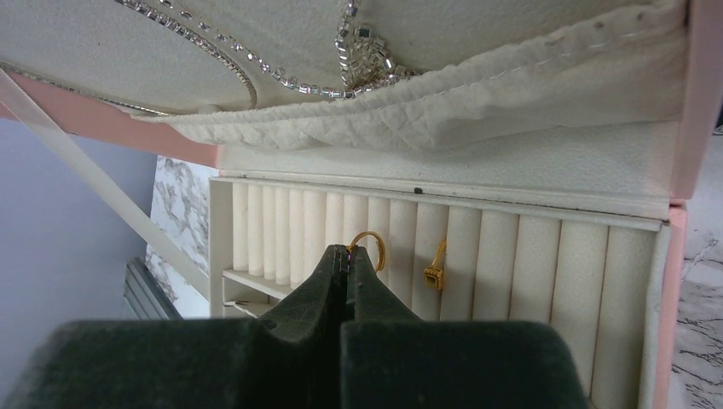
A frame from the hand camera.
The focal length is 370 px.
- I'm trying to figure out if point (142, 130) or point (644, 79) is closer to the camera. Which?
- point (644, 79)
